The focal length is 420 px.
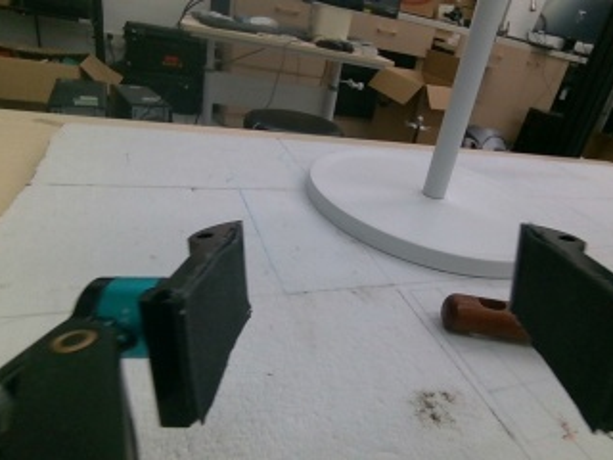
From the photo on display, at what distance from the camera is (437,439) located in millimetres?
150

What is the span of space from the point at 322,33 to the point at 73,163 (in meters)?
1.60

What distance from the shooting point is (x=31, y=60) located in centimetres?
220.7

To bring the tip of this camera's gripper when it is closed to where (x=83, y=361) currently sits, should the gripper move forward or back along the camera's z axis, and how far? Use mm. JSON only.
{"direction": "back", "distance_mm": 53}

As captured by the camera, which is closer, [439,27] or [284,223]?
[284,223]

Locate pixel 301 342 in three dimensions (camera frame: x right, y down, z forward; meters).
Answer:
(-0.002, 0.050, 0.185)

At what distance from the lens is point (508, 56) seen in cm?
280.9

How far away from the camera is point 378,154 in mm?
415

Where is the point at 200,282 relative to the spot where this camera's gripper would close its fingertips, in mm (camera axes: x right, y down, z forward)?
(-37, 2, -37)

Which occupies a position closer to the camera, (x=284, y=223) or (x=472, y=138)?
(x=284, y=223)

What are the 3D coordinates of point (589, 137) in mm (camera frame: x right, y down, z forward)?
(978, -322, 1356)

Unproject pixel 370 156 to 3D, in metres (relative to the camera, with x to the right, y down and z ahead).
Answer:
(0.064, -0.073, 0.406)

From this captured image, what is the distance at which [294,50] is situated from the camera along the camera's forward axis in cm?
150.9

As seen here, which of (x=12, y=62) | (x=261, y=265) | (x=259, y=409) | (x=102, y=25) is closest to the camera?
(x=259, y=409)

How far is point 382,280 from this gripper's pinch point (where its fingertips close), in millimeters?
129

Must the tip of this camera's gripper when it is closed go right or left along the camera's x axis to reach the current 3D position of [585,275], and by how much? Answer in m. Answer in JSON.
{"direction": "right", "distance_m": 0.034}

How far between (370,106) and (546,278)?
2.68m

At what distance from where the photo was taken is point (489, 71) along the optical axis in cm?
279.8

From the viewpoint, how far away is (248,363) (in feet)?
0.56

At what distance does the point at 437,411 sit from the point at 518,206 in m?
0.25

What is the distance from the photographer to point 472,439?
15.2cm

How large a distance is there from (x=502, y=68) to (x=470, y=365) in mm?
3196

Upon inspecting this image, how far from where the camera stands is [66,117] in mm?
436

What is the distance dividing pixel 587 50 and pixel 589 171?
3494 millimetres

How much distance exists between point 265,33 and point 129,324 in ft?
5.69

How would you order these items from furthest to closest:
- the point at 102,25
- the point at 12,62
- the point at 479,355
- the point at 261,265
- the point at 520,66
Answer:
the point at 520,66 → the point at 102,25 → the point at 12,62 → the point at 261,265 → the point at 479,355

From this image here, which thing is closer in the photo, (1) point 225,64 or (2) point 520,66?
(1) point 225,64
